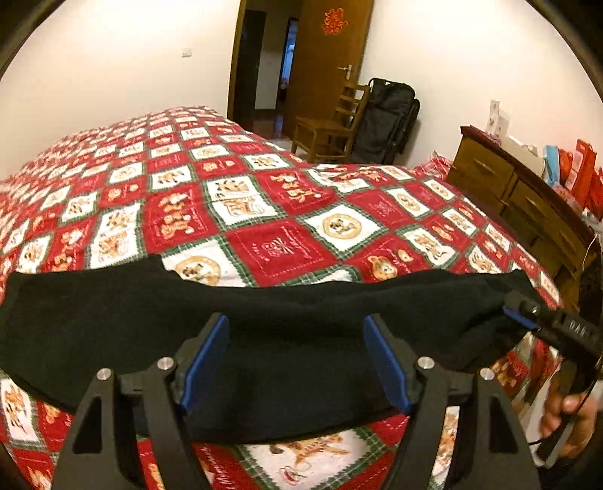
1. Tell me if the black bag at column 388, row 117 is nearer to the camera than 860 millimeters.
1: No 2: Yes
1
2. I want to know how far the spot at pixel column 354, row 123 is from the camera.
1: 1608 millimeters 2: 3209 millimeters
1
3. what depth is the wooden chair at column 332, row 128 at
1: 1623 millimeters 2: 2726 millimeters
1
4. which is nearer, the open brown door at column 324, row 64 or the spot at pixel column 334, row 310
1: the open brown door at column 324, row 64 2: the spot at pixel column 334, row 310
2
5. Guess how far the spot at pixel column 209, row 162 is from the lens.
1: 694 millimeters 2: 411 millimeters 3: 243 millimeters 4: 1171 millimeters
2
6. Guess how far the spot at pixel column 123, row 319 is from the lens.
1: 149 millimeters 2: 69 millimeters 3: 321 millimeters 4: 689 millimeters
1
